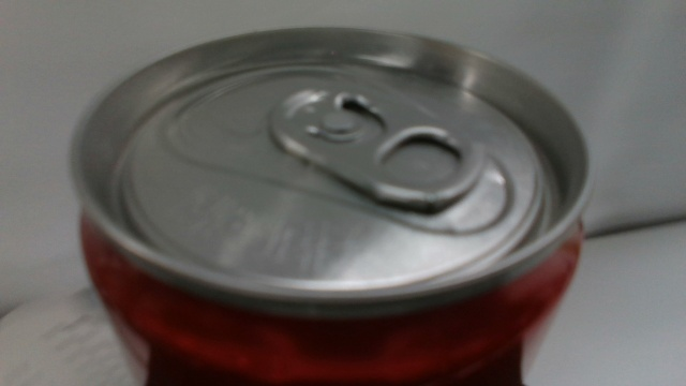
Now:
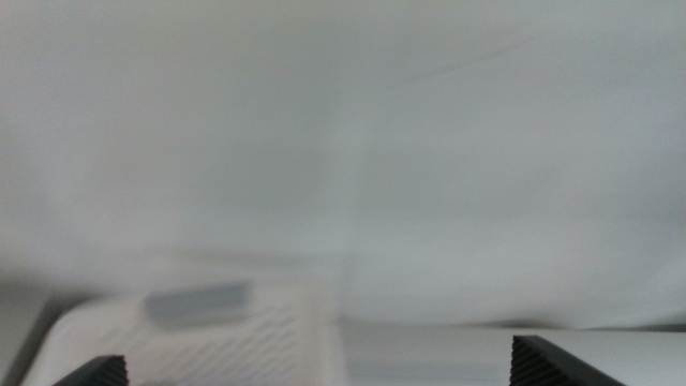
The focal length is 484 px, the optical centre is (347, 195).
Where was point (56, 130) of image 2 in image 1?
out of view
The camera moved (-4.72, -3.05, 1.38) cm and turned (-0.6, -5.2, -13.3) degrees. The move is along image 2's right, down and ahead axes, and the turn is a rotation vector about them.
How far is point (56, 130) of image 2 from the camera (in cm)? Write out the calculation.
Same point in image 1: out of view, so can't triangulate
Estimated depth ≈ 28.0 cm
